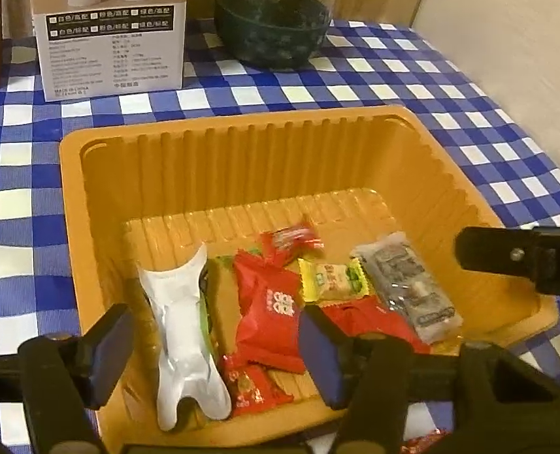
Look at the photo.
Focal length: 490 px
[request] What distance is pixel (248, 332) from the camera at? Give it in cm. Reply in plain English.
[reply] From where the picture was taken, pixel (248, 332) is about 26.5cm away.
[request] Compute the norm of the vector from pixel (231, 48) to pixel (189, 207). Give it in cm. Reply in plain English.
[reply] Measured in 3D, the distance from pixel (231, 48) to pixel (189, 207) is 22.6cm.
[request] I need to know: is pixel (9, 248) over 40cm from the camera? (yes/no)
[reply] No
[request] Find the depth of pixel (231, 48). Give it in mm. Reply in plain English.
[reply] Pixel (231, 48) has a depth from the camera of 489mm.
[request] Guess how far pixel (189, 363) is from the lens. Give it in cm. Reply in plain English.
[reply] Pixel (189, 363) appears at a camera distance of 24.8cm.
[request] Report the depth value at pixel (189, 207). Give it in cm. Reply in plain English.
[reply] The range from the camera to pixel (189, 207) is 34.6cm.
